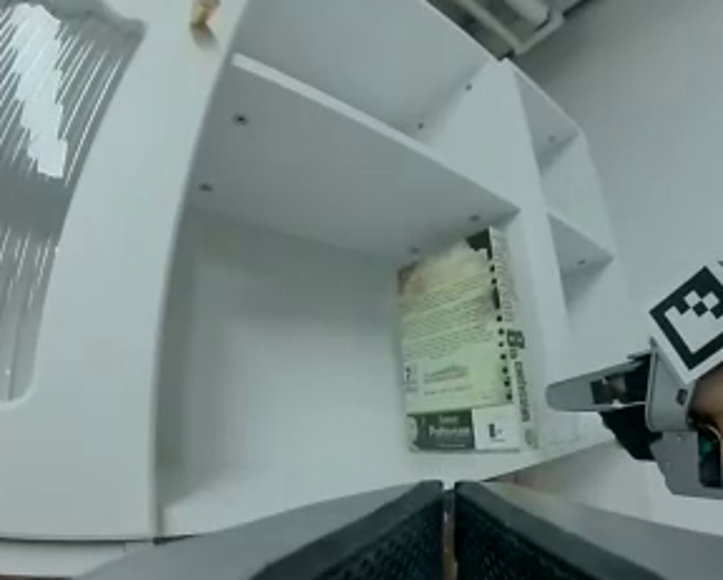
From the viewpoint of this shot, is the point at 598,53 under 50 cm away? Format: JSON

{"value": false}

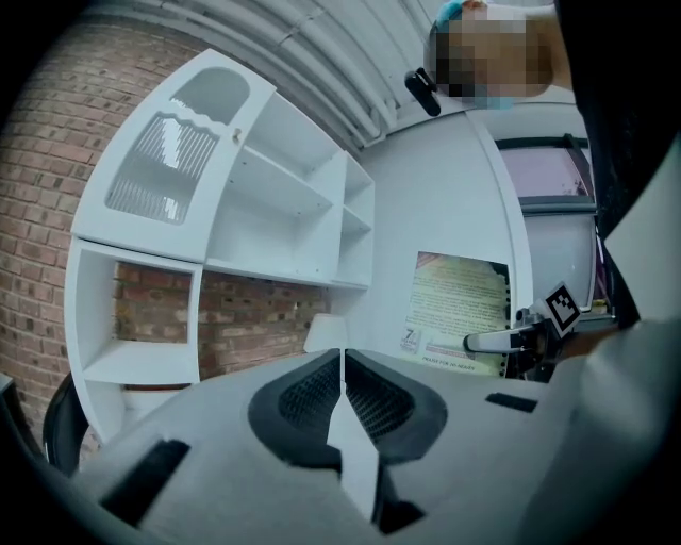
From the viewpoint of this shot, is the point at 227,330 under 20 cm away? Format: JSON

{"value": false}

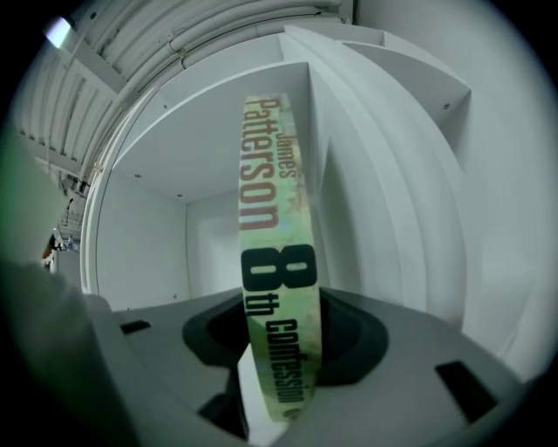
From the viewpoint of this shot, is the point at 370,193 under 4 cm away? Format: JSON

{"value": false}

